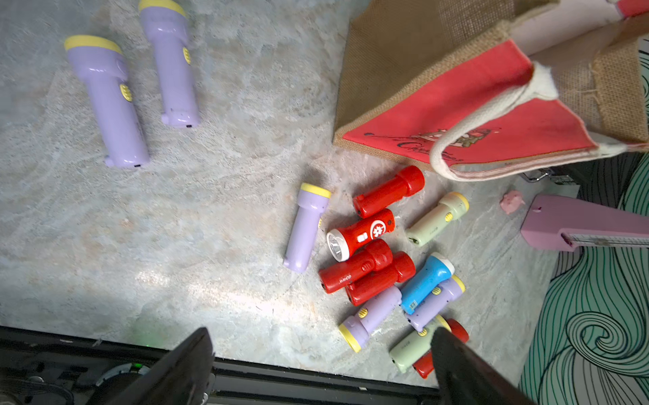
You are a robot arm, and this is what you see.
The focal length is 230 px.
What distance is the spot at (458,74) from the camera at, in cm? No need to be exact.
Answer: 18 cm.
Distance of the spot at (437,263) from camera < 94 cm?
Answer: Yes.
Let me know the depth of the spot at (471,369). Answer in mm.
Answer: 69 mm.
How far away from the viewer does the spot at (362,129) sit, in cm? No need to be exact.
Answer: 31 cm.
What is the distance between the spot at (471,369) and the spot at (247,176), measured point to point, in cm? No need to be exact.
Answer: 31 cm.
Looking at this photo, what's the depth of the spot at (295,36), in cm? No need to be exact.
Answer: 33 cm.
